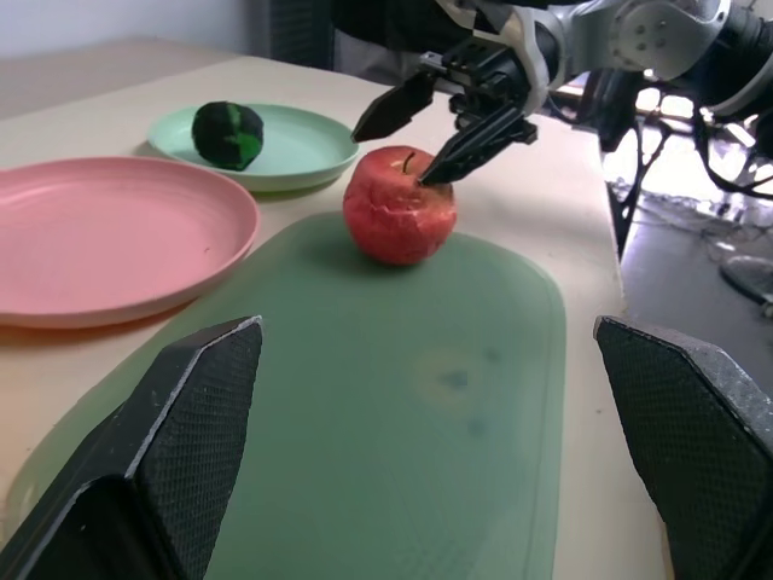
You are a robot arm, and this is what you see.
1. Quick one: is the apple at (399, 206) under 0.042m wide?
No
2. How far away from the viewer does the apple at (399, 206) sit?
29.0cm, roughly.
